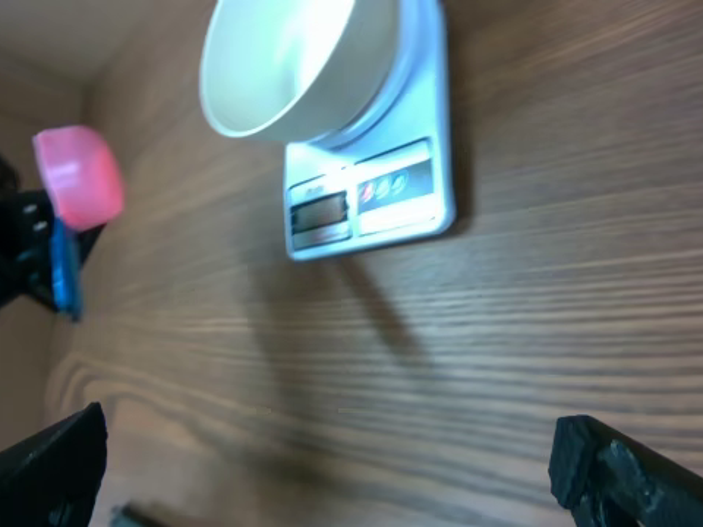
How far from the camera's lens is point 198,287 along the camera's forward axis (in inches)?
20.51

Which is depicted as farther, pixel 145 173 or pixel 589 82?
pixel 145 173

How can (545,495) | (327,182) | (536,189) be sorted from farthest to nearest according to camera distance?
(327,182) > (536,189) > (545,495)

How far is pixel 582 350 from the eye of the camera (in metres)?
0.247

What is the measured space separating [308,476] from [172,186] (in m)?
0.407

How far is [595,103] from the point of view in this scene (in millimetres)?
262

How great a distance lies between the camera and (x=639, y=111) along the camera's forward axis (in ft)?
0.810

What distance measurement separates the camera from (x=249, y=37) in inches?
14.83

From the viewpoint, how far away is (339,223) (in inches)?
14.13

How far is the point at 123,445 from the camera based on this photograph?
58.8cm

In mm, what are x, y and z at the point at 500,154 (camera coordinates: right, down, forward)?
(92, -68, 297)

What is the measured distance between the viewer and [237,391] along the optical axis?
17.36 inches

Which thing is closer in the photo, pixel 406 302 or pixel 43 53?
pixel 406 302

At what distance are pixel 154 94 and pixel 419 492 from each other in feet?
2.145

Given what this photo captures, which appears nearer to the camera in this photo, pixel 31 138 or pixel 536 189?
pixel 536 189

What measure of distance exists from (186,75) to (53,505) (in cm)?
64.6

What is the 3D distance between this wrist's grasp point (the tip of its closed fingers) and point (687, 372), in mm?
197

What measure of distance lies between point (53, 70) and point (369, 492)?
38.70 inches

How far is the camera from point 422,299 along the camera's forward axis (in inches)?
12.55

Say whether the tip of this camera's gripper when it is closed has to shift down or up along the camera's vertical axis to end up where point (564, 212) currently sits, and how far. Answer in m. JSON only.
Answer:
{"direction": "up", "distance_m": 0.063}

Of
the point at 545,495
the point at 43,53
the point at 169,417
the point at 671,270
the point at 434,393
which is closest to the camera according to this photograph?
the point at 671,270

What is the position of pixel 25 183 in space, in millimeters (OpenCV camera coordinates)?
(-599, -147, 847)

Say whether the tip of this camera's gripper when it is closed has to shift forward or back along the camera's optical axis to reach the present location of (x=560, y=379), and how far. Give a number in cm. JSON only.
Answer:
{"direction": "forward", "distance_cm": 15.8}

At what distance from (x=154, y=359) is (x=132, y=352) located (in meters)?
0.066

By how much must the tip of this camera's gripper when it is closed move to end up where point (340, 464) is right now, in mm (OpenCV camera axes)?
(-5, 112, 250)

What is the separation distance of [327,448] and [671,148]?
28.8cm

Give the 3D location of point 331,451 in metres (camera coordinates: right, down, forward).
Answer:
(-0.015, 0.140, 0.352)
